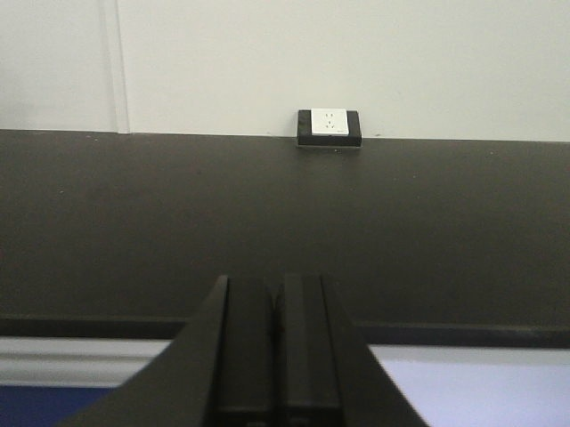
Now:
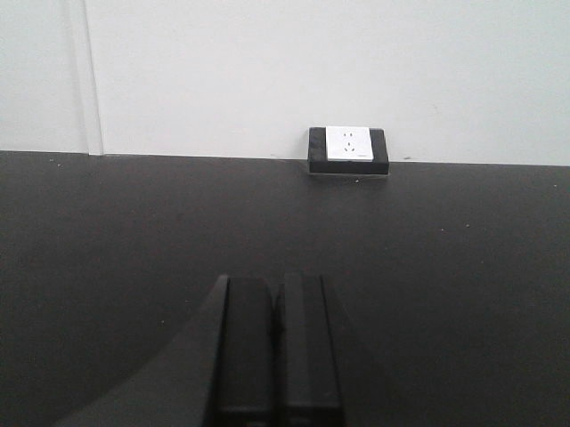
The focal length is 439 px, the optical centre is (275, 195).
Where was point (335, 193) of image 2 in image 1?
[317, 158]
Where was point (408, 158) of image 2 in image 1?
[378, 135]
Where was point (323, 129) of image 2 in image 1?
[309, 111]
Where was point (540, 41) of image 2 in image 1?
[480, 39]
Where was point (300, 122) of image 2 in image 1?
[290, 105]
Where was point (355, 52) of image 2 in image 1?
[334, 48]
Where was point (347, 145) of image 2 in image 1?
[328, 123]
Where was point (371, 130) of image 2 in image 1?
[348, 111]
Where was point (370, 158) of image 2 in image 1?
[346, 133]
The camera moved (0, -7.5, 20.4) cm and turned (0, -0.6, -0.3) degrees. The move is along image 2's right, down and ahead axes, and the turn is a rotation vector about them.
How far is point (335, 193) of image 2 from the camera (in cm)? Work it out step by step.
In image 1: (317, 158)
Lens distortion: small
Without the rotation = (317, 158) rotated by (0, 0.6, 0.3) degrees = (322, 158)
Parallax in y = 158 - 193 = -35 px
Pixels from centre = 158 - 195 = -37 px
Depth = (focal length * move down - pixels from centre * move ahead) / parallax = (439 * (-7.5) - (-37) * 20.4) / (-35) = (-3292.5 - (-754.8)) / (-35) = -2537.7 / (-35) = 72.5 cm
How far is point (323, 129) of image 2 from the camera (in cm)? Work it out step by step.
In image 1: (309, 111)
Lens distortion: small
Without the rotation = (309, 111) rotated by (0, 0.6, 0.3) degrees = (314, 111)
Parallax in y = 111 - 129 = -18 px
Pixels from centre = 111 - 195 = -84 px
Depth = (focal length * move down - pixels from centre * move ahead) / parallax = (439 * (-7.5) - (-84) * 20.4) / (-18) = (-3292.5 - (-1713.6)) / (-18) = -1578.9 / (-18) = 87.7 cm
